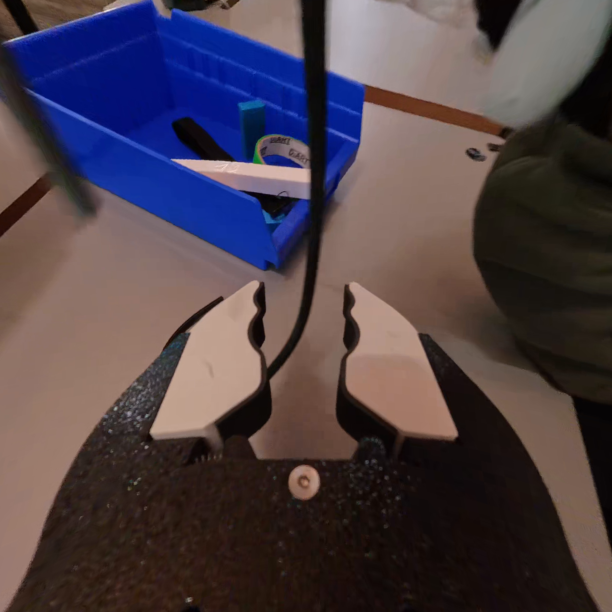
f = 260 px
How far does the camera sit from the surface at column 545, row 207? Measure in centimeters.
Answer: 12.4cm
How far off is the surface at column 476, row 391 from whoever took this picture? Measure in centimeters.
Answer: 7.1cm
Range to the surface at column 571, row 460? Measure in centimeters.
Answer: 22.2cm
Depth check: which is nearer the camera, the surface at column 284, row 456 or the surface at column 358, row 349?
Answer: The surface at column 358, row 349
Check which of the surface at column 460, row 257 and the surface at column 111, row 135 is farther from the camera.
Answer: The surface at column 460, row 257
how far the surface at column 358, row 349 from the surface at column 111, row 135
Measure in centimeters.
Answer: 23.7cm
